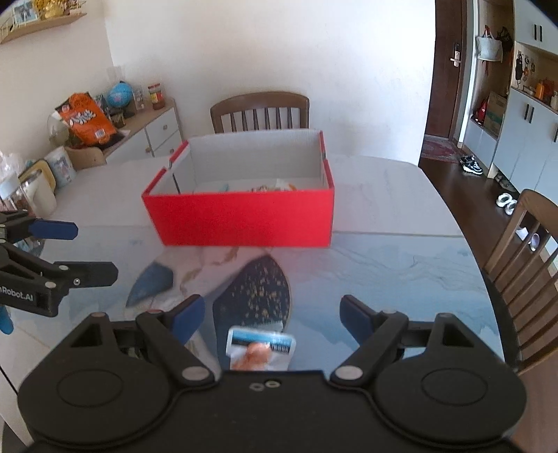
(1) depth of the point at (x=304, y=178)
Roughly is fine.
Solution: 0.54 m
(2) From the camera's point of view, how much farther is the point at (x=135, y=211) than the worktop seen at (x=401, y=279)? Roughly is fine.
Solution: 0.17 m
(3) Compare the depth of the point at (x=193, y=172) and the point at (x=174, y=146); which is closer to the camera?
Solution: The point at (x=193, y=172)
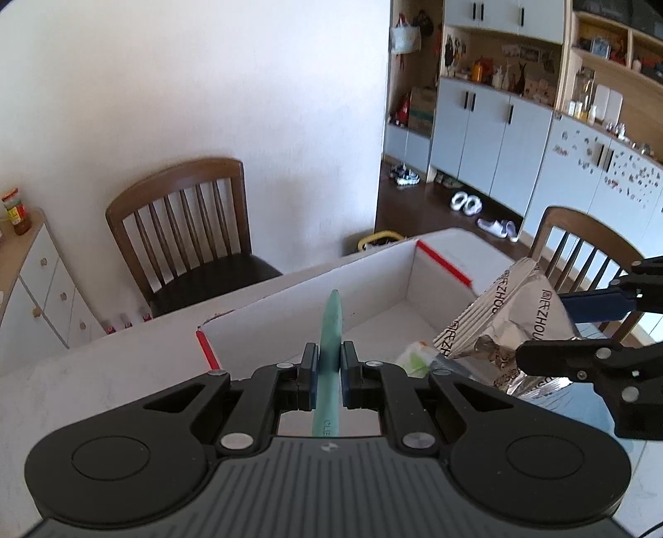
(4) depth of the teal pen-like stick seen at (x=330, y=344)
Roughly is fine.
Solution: 0.14 m
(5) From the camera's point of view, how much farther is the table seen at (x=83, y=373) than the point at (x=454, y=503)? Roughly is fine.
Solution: 0.28 m
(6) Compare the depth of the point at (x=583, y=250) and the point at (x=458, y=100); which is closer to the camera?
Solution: The point at (x=583, y=250)
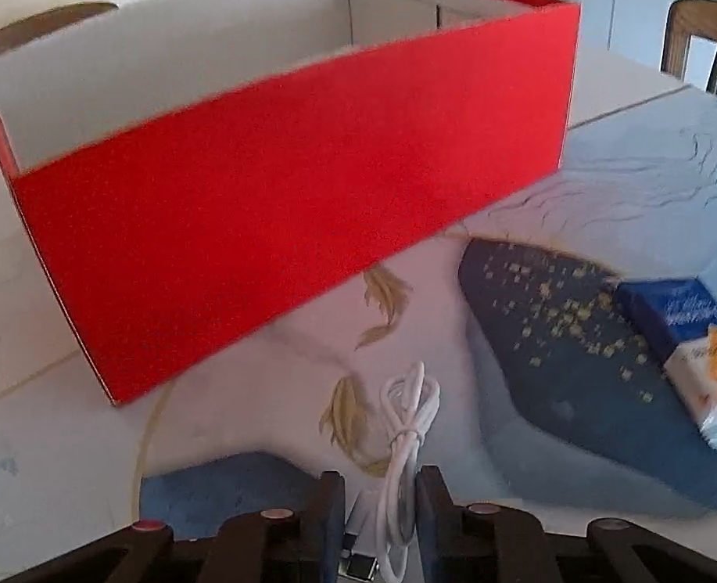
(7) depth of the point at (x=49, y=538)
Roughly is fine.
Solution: 0.18 m
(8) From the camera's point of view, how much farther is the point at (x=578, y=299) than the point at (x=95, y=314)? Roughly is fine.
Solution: 0.06 m
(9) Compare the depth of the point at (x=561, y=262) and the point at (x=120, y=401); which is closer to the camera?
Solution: The point at (x=120, y=401)
